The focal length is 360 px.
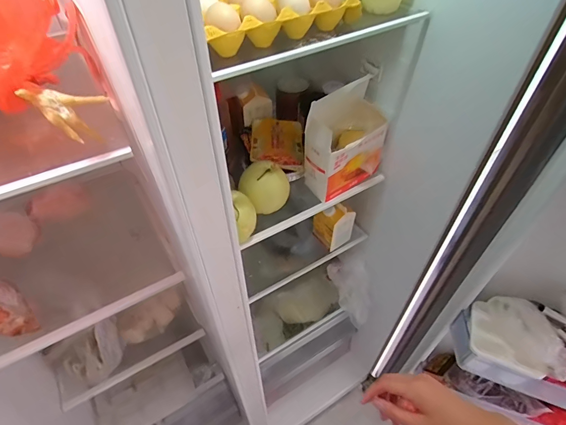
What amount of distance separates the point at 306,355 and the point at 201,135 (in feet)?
3.708

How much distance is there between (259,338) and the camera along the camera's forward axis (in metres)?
1.066

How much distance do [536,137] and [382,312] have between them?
0.758m

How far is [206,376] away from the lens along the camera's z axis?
92.7 cm

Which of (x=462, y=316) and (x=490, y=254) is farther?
(x=490, y=254)

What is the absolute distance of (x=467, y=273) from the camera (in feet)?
3.598

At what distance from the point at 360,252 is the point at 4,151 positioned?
32.94 inches

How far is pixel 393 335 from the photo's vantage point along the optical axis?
1241mm

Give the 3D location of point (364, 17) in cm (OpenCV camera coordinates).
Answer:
(12.6, -30.0, 55.0)

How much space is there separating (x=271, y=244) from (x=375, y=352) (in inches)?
23.36

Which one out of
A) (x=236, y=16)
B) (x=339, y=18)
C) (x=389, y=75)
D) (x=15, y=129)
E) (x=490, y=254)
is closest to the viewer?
(x=15, y=129)

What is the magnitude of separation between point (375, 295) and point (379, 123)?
682 millimetres

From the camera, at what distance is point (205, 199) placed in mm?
300

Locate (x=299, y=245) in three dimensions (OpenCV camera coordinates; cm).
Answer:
(5.2, 10.1, 110.6)

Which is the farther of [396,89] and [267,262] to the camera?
[267,262]

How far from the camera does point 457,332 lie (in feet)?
2.456

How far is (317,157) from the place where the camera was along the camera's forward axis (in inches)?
26.07

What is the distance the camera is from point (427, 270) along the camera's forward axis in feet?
3.316

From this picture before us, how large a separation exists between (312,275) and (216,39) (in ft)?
2.737

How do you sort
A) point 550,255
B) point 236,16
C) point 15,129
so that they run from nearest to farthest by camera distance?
point 15,129 → point 236,16 → point 550,255

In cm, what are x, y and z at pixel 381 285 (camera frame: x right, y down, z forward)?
(31.3, 23.1, 113.3)

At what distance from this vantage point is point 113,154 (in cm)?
31.1

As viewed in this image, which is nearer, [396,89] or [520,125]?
[520,125]
